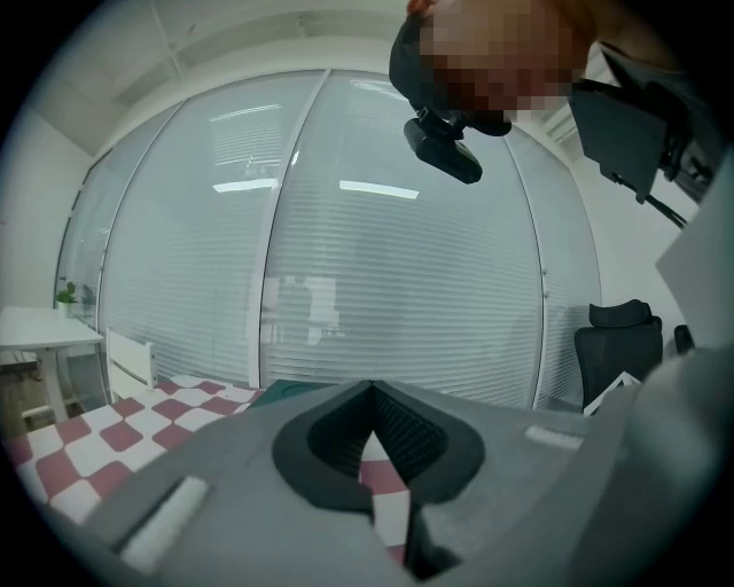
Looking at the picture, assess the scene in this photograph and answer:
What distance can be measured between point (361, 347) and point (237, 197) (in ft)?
1.996

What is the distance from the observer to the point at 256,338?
407 millimetres

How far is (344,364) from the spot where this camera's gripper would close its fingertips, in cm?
37.1

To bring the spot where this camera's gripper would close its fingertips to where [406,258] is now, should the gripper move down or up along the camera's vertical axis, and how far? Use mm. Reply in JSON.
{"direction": "up", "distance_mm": 159}

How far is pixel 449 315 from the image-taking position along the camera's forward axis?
0.495m

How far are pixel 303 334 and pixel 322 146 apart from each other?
634mm

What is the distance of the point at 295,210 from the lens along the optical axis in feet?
1.515

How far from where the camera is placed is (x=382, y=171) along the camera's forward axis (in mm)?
508

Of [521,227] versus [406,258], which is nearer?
[406,258]

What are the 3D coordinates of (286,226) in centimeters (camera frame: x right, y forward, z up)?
(-24.0, 45.5, 19.9)

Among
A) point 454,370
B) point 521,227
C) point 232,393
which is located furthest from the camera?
point 521,227

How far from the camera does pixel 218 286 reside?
16.10 inches

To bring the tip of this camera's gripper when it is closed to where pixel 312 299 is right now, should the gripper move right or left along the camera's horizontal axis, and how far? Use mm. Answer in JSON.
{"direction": "left", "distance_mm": 159}

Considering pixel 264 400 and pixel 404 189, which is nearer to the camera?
pixel 264 400

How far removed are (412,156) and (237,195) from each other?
0.619 m

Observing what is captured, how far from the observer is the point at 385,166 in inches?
20.12

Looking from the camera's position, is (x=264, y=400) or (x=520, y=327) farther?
(x=520, y=327)

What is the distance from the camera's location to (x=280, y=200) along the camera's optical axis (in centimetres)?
45.7

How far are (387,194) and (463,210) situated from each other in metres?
0.281

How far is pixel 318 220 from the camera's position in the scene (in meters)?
0.469

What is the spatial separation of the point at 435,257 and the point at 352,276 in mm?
258

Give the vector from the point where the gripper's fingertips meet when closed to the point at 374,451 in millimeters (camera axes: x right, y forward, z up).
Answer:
(1, 115, -201)

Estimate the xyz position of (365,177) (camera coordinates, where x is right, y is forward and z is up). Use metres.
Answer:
(-0.013, 0.498, 0.383)

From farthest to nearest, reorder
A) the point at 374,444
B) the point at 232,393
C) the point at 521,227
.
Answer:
the point at 521,227 > the point at 232,393 > the point at 374,444

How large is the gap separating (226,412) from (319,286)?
370 millimetres

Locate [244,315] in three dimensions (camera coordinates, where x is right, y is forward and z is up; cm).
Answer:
(-34.1, 41.5, -5.8)

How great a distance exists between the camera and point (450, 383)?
0.480 meters
